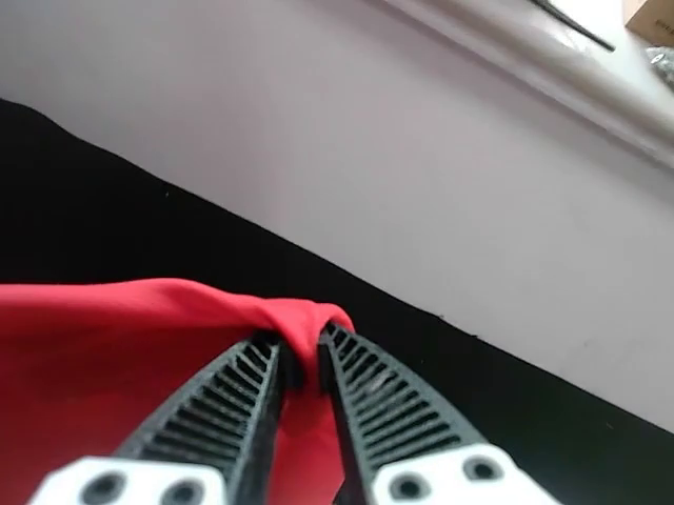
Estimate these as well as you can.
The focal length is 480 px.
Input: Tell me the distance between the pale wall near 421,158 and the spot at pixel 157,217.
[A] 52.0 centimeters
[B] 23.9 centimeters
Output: [B]
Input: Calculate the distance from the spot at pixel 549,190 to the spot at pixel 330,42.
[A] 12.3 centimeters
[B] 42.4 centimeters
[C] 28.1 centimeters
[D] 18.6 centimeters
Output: [D]
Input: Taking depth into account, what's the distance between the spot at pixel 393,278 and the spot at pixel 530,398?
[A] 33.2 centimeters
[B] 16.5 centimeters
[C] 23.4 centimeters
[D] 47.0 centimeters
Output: [B]
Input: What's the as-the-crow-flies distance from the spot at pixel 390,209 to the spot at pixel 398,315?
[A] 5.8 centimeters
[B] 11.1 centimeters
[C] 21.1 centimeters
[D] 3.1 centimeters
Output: [B]
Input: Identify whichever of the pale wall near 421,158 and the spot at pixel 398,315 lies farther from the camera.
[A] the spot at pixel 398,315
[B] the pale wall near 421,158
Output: [A]
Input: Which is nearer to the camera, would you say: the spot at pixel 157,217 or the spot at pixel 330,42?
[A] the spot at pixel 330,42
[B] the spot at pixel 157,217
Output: [A]
